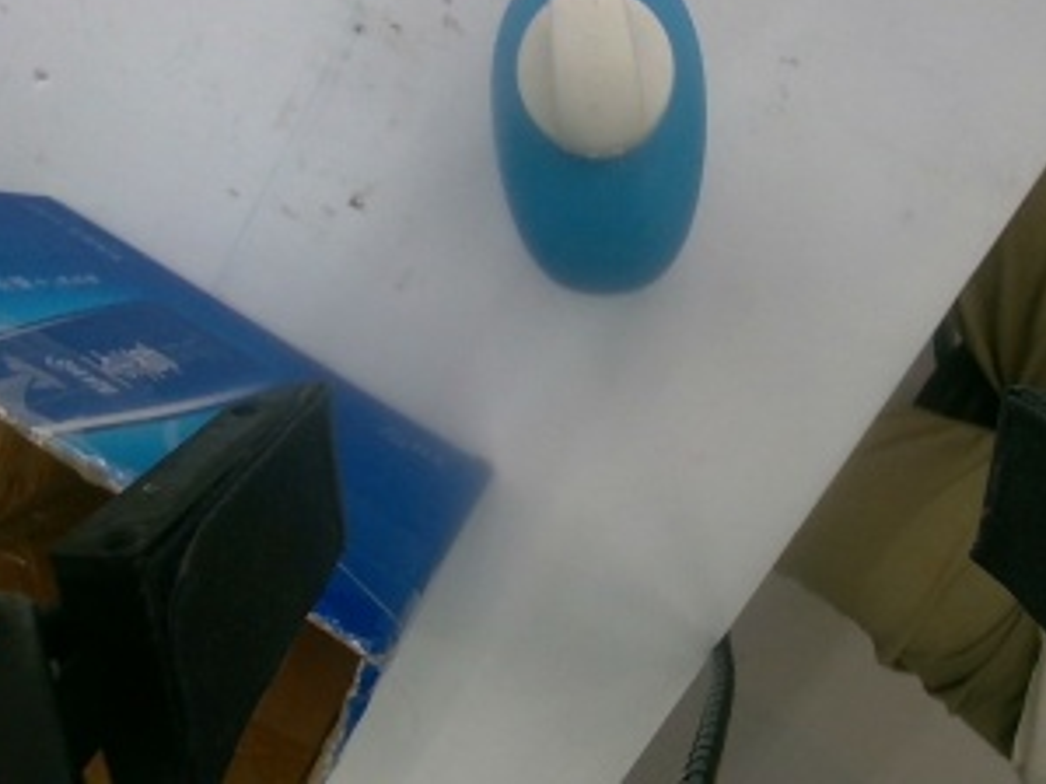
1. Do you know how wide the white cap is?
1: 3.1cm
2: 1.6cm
1
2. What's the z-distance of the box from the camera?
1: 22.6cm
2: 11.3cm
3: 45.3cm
1
